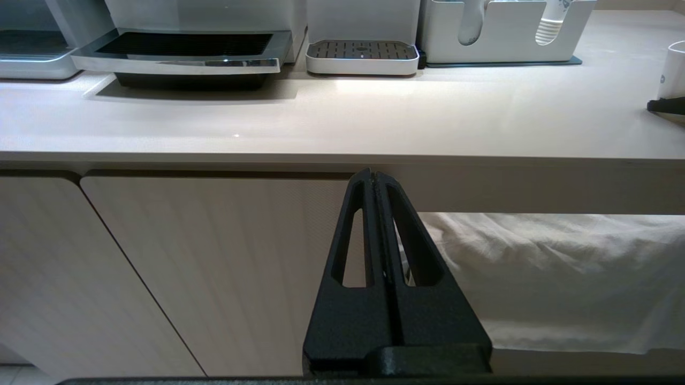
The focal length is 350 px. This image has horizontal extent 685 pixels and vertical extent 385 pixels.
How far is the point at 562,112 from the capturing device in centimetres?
50.1

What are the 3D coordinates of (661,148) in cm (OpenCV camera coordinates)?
(40.0, -6.0, 43.4)

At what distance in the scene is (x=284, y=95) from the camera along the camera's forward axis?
0.533 meters

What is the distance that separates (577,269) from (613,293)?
104 mm

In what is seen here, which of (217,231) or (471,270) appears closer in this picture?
(217,231)

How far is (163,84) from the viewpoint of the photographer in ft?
1.778

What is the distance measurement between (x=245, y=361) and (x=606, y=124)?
33.39 inches

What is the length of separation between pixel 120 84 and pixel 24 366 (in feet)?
3.942

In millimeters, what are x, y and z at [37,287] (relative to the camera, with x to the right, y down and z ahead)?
(-551, 164, 631)

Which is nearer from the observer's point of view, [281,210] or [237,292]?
[281,210]

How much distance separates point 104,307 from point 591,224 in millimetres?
1016

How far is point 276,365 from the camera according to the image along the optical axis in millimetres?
840

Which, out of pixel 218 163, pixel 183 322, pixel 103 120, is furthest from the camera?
pixel 183 322

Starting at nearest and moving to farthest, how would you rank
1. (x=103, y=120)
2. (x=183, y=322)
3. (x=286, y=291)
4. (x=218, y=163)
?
(x=218, y=163), (x=103, y=120), (x=286, y=291), (x=183, y=322)

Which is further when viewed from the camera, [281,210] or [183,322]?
[183,322]

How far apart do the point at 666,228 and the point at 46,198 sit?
3.611 ft

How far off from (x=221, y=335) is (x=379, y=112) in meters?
0.565

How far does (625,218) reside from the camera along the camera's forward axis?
29.42 inches

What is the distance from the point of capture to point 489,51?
61.4 cm

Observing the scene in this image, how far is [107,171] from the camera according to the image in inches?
17.53

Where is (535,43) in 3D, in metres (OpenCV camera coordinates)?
(0.342, -0.271, 0.612)

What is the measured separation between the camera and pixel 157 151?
1.387ft

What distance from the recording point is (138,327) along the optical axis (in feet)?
2.368
